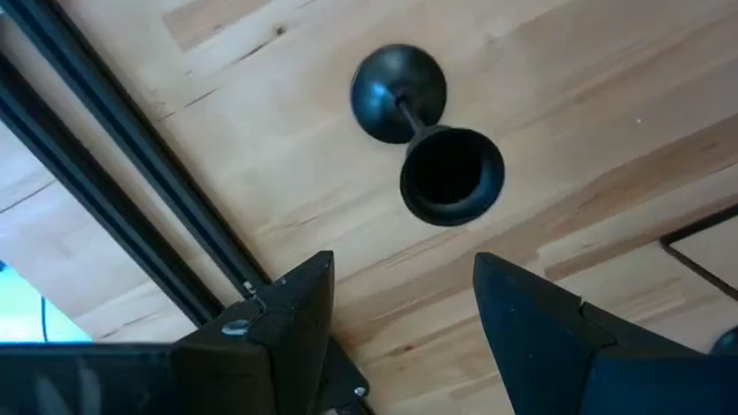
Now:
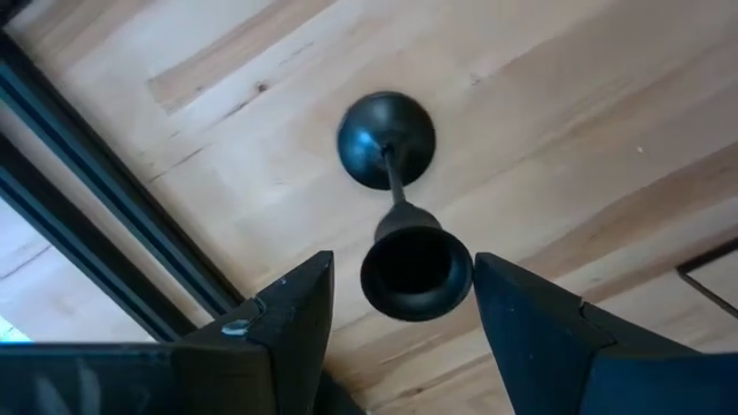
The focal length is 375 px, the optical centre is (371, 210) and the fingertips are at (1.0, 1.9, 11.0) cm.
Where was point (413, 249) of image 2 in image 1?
[446, 157]
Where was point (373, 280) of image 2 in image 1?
[410, 189]
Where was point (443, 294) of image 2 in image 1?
[469, 206]
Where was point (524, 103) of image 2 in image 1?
[534, 66]
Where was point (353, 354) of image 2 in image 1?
[347, 310]
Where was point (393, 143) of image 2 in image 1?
[408, 93]
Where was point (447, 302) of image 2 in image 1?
[473, 213]
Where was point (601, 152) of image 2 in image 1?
[603, 120]
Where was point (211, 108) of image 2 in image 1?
[227, 49]
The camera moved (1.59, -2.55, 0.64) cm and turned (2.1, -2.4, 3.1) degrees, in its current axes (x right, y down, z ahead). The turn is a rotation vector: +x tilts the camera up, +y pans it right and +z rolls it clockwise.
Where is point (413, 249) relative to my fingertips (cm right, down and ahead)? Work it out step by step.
Match in image 1: (446, 157)
Lens distortion: small
With the camera's turn undone = (446, 157) rotated by (-2.1, 2.4, -3.1) degrees = (459, 166)
Disparity in y = 166 - 249 = -83 px
Pixels from centre = 166 - 210 = -44 px
Depth = (focal length * move down - pixels from centre * move ahead) / disparity = (375 * (-2.55) - (-44) * 0.64) / (-83) = (-956.25 - (-28.16)) / (-83) = -928.09 / (-83) = 11.2 cm
Right of the camera = (x - centre x) * depth / focal length = (413 - 371) * 11.2 / 375 = 1.3 cm
Down from the camera = (y - centre y) * depth / focal length = (249 - 210) * 11.2 / 375 = 1.2 cm
Offset = (right, down, depth) - fingertips = (1.3, 1.2, 11.2) - (1.0, 1.9, 11.0) = (0.3, -0.7, 0.2) cm
Would the fingertips close on that exact spot? yes
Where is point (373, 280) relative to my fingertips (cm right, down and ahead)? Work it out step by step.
Match in image 1: (410, 189)
Lens distortion: small
With the camera's turn undone = (410, 189) rotated by (-2.1, 2.4, -3.1) degrees = (425, 200)
Disparity in y = 200 - 280 = -80 px
Pixels from centre = 200 - 210 = -10 px
Depth = (focal length * move down - pixels from centre * move ahead) / disparity = (375 * (-2.55) - (-10) * 0.64) / (-80) = (-956.25 - (-6.4)) / (-80) = -949.85 / (-80) = 11.9 cm
Right of the camera = (x - centre x) * depth / focal length = (373 - 371) * 11.9 / 375 = 0.1 cm
Down from the camera = (y - centre y) * depth / focal length = (280 - 210) * 11.9 / 375 = 2.2 cm
Offset = (right, down, depth) - fingertips = (0.1, 2.2, 11.9) - (1.0, 1.9, 11.0) = (-0.9, 0.3, 0.9) cm
Would the fingertips close on that exact spot? maybe
